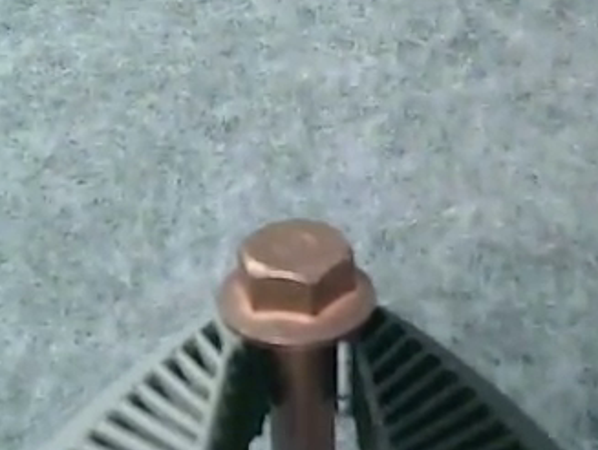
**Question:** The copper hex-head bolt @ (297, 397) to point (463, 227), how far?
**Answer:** The real-world distance between the copper hex-head bolt @ (297, 397) and point (463, 227) is approximately 9.6 cm.

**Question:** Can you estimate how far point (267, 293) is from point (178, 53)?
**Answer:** The 3D distance between point (178, 53) and point (267, 293) comes to 14.7 cm.

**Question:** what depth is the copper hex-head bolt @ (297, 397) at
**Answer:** From where the picture was taken, the copper hex-head bolt @ (297, 397) is about 11.9 cm away.

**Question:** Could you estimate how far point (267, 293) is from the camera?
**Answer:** The photo places point (267, 293) at a depth of 11.4 cm.

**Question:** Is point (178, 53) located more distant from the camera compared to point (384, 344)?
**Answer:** Yes

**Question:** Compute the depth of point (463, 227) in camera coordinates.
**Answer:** Relative to the camera, point (463, 227) sits at a depth of 20.3 cm.

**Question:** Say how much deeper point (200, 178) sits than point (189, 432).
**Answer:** The additional distance from the camera to point (200, 178), beyond point (189, 432), is 12.0 cm.

